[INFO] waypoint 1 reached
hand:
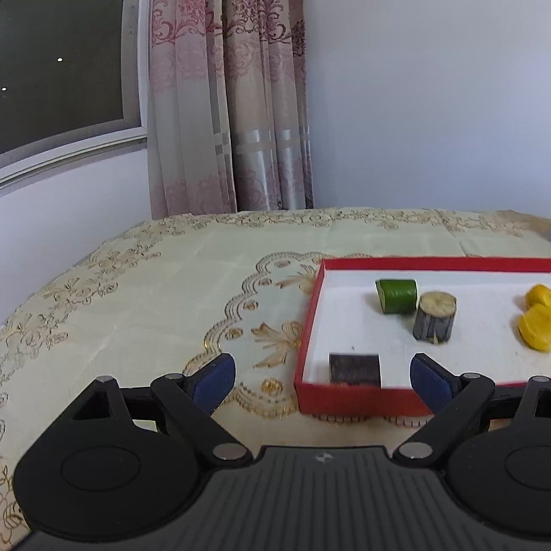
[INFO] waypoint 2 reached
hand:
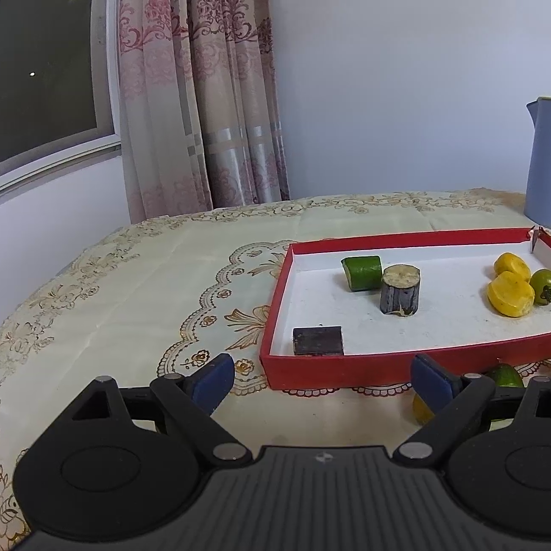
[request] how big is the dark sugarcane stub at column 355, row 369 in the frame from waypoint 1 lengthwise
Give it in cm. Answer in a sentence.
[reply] The true length of the dark sugarcane stub at column 355, row 369 in the frame from waypoint 1, not its pixel size, is 3.2 cm.
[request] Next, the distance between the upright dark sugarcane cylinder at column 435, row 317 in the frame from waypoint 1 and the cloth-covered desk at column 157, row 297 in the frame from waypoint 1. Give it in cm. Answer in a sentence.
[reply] Measured in 3D, the distance from the upright dark sugarcane cylinder at column 435, row 317 in the frame from waypoint 1 to the cloth-covered desk at column 157, row 297 in the frame from waypoint 1 is 32.0 cm.
